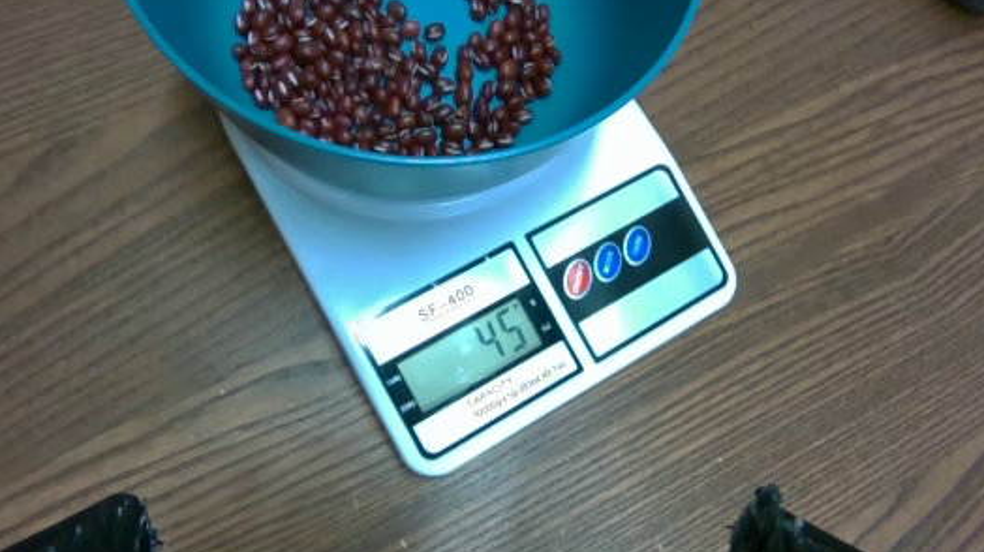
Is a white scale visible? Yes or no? Yes
